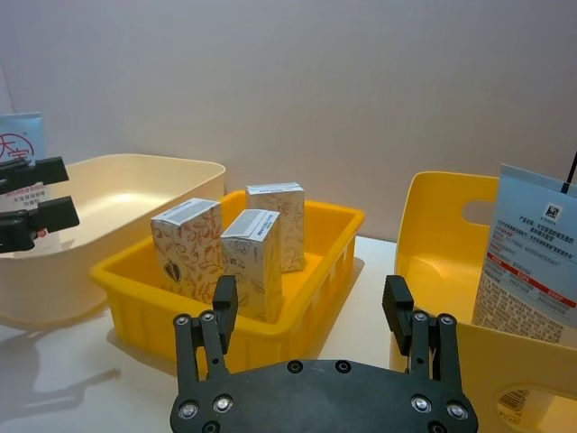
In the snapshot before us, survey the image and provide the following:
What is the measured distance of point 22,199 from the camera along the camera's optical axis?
386 mm

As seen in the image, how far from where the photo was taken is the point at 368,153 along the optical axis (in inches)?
19.03

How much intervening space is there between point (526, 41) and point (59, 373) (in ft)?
1.792

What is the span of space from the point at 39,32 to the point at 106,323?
599mm

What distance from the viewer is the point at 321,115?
0.488 meters

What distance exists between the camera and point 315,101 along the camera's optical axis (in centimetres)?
48.5

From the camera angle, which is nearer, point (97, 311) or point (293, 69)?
point (97, 311)

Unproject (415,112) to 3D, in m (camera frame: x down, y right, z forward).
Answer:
(-0.130, 0.157, 0.442)

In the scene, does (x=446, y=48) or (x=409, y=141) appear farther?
(x=409, y=141)

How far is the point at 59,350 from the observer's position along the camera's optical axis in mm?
303

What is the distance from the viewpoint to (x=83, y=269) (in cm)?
32.0

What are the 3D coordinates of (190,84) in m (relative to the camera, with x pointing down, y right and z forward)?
(-0.206, -0.155, 0.551)

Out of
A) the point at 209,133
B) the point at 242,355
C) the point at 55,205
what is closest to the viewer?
the point at 55,205

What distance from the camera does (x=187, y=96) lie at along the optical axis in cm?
56.0

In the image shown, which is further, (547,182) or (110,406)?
(110,406)

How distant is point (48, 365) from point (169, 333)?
0.361 ft

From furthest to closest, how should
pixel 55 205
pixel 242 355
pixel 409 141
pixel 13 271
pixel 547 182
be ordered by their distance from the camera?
pixel 409 141 > pixel 13 271 > pixel 242 355 > pixel 55 205 > pixel 547 182

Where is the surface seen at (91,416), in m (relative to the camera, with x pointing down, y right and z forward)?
(0.141, -0.140, 0.248)

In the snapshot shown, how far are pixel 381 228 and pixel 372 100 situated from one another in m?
0.179

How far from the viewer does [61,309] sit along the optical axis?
32.2 cm

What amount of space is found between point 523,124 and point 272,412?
435mm

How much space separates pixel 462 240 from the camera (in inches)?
17.01

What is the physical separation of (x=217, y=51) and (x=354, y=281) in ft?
1.238
